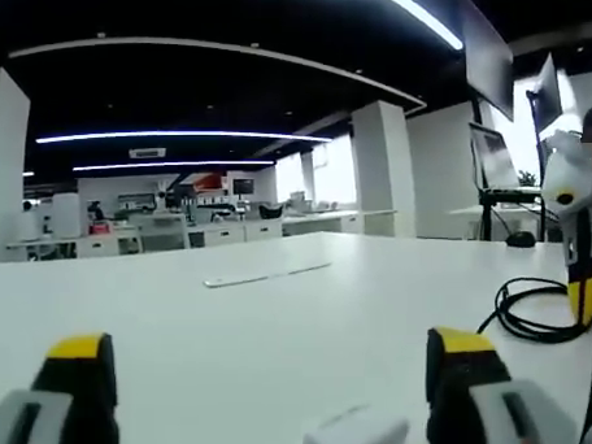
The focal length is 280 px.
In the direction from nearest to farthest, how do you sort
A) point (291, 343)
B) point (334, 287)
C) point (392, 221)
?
point (291, 343)
point (334, 287)
point (392, 221)

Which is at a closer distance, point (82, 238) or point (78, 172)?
point (82, 238)

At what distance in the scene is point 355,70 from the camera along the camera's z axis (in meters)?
3.38

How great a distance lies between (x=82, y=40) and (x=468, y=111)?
19.464 ft

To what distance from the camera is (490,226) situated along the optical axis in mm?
880

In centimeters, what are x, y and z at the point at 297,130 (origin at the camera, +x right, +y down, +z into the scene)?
(6.5, -195.4, 564.7)

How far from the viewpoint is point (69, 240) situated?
1.71m

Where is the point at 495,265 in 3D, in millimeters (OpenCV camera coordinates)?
(416, 93, 451)

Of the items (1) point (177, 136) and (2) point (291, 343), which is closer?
(2) point (291, 343)

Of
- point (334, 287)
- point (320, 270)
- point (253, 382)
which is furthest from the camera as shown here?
point (320, 270)

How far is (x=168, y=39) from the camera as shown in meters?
2.09

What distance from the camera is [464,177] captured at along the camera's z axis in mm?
4399

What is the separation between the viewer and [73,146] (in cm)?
403.1

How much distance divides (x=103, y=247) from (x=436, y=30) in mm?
3874

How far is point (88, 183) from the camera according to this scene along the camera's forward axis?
4.66 meters

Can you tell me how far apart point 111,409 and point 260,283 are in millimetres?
485

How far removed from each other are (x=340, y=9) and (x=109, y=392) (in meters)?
3.11

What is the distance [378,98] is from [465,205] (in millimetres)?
2550

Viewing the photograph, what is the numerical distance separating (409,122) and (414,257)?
5602 mm

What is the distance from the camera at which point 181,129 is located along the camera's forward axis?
4.54 metres

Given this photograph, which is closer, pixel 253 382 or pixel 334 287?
pixel 253 382

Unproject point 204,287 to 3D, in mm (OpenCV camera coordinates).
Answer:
(-181, 133, 517)

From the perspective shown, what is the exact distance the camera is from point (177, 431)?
132 mm
